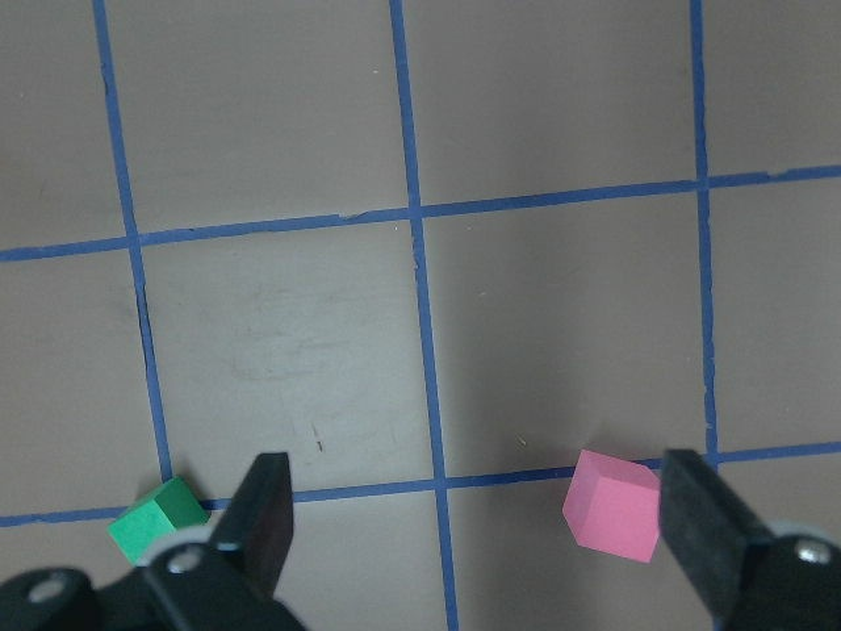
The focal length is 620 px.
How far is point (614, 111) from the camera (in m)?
0.498
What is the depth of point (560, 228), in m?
0.508
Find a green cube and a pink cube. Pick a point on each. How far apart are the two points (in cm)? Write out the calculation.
Green cube: at (167, 509), depth ≈ 49.7 cm
Pink cube: at (611, 502), depth ≈ 46.8 cm
Difference in the image plane ≈ 35.1 cm
Depth difference = 49.7 − 46.8 = 2.9 cm
Total distance = √(difference in the image plane² + depth difference²) = √(35.1² + 2.9²) = 35.2 cm
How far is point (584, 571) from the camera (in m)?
0.544
